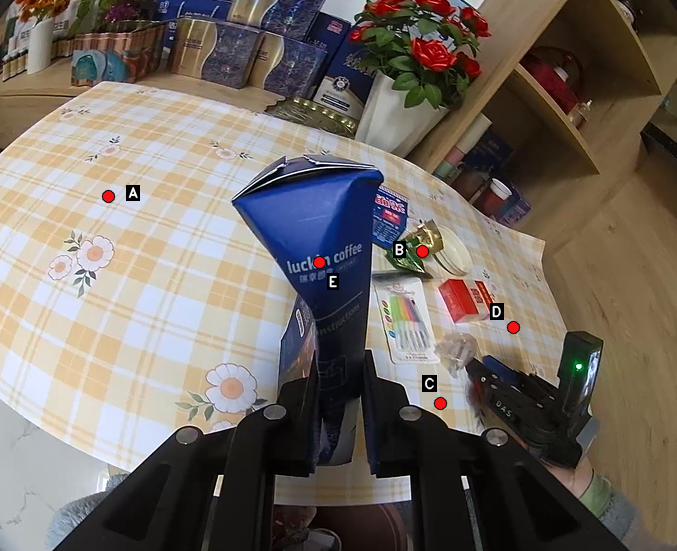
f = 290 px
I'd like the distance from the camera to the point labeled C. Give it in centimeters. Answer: approximately 26.3 cm
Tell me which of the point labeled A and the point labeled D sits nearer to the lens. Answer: the point labeled A
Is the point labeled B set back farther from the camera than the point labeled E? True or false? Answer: true
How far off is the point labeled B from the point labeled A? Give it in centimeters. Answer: approximately 38.9 cm
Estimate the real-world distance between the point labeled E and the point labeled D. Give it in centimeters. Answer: approximately 47.6 cm
